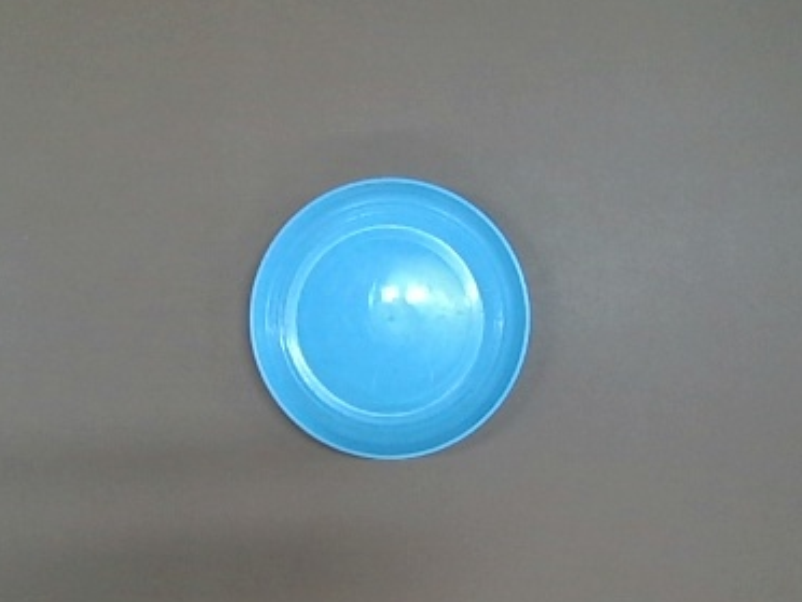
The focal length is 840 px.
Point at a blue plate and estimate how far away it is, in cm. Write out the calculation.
Position in the image: (389, 313)
Edge pixels: (251, 319), (529, 319)
Apparent size = 529 − 251 = 278 px
Actual size ≈ 19.8 cm
Distance from the camera = focal length × actual size ÷ apparent size = 840 × 19.8 ÷ 278 = 59.8 cm
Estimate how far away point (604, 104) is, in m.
0.596
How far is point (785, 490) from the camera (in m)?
0.611
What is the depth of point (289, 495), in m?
0.626
